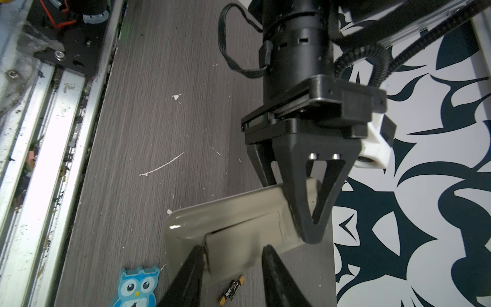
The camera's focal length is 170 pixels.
**Relative to the gripper, where exactly is the batteries at pixel (231, 289): left/right, above/below, ahead/behind? Give it in centimeters.**
left by 0.2, down by 26.7, forward by 12.0

**how far do the fingers have to go forward to get to the blue owl tile at pixel (137, 287)
Give it in centimeters. Leave out the unit.**
6.8

**In which direction and by how much should the end effector translate sideways to align with the battery cover at pixel (247, 228)? Give it in centimeters.**
right by 1.0

**How big is the gap between the gripper tips and the remote at pixel (239, 210)? Give it in centimeters. Leave out the unit.**
2.6

